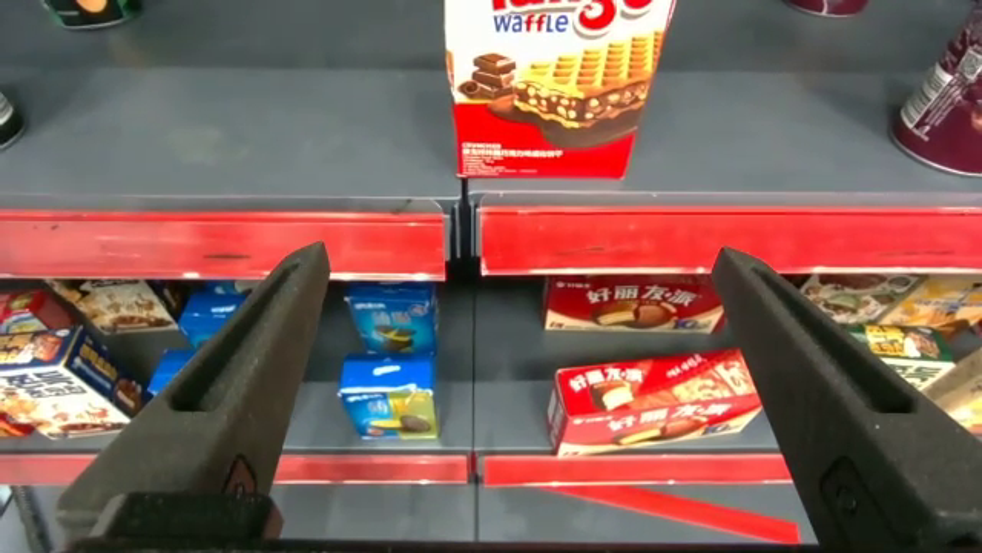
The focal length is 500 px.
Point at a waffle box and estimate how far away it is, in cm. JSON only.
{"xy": [550, 59], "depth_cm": 22.8}
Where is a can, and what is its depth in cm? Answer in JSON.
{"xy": [936, 132], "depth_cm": 28.3}
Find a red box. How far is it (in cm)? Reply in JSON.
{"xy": [652, 301], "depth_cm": 64.0}
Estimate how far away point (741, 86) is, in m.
0.344
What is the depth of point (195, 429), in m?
0.072
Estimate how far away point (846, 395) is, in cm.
8.0
